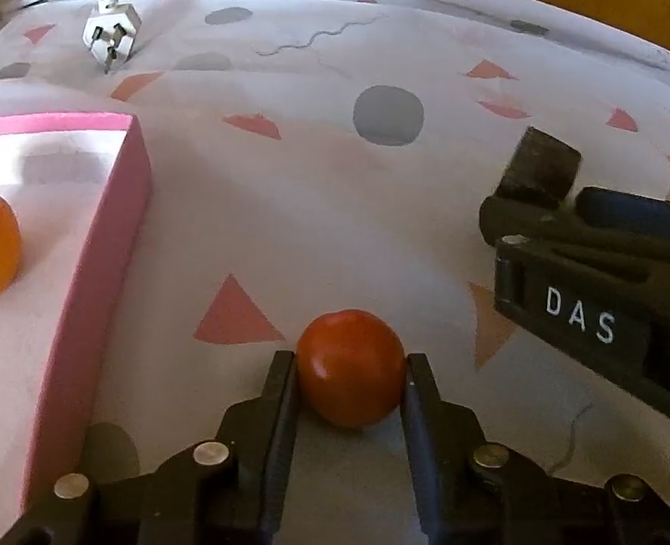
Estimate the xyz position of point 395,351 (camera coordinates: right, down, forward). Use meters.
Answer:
(0.015, 0.020, 0.114)

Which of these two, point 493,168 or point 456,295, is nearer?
point 456,295

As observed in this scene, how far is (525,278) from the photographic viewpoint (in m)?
0.095

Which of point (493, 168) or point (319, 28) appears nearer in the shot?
point (493, 168)

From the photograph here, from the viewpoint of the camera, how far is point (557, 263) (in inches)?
3.36

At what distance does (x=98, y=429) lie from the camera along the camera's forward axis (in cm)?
11.0

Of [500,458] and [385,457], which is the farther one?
[385,457]

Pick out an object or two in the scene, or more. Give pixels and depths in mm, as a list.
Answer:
- pink-rimmed box [81, 291]: 103 mm
- red tomato-like fruit [350, 378]: 109 mm
- patterned tablecloth [428, 186]: 179 mm

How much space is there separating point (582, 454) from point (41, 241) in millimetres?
192

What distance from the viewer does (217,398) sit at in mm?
121

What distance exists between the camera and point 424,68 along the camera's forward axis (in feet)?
0.757

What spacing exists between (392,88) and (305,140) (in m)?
0.047

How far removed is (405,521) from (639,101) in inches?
11.91

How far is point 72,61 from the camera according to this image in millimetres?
216

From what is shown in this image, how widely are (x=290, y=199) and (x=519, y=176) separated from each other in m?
0.088

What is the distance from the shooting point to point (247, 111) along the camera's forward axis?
18.9 cm

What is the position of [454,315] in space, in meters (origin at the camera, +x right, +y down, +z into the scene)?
(0.039, 0.014, 0.147)

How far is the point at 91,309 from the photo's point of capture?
0.361 feet
